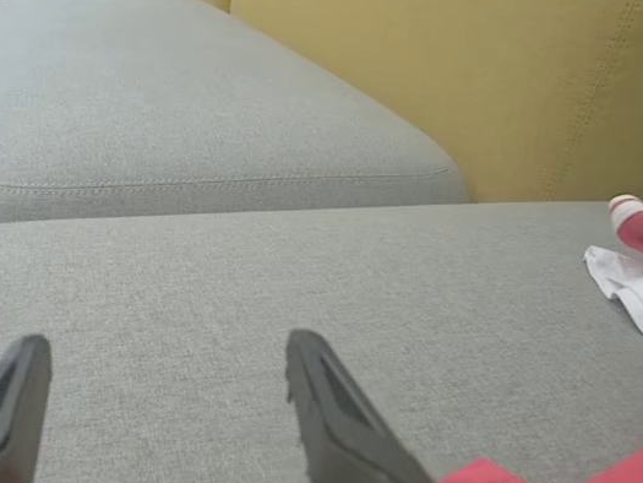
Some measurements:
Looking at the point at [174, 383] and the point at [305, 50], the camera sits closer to the point at [174, 383].
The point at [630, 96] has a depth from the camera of 26.2 inches.
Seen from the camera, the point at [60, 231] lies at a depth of 14.7 inches.
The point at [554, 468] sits 9.8 inches from the camera.
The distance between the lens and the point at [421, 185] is 26.9 inches.
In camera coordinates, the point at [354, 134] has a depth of 27.3 inches.
